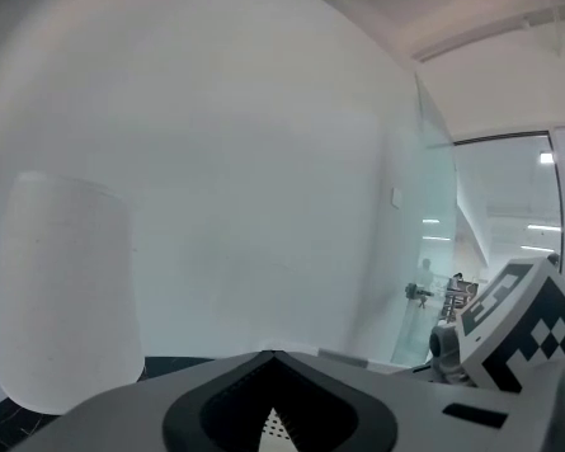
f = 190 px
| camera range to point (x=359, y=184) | 31 inches. |
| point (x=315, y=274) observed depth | 26 inches. |
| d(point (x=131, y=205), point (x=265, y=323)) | 20 inches. |
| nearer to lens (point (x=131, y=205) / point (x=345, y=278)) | Point (x=131, y=205). |
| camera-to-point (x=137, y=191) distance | 16 inches. |
